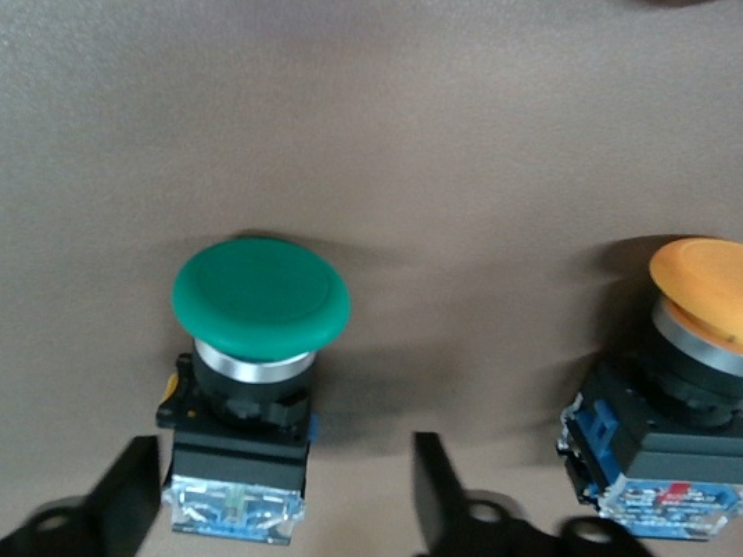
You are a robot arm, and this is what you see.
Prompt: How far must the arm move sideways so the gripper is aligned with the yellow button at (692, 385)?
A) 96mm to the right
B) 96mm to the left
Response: A)

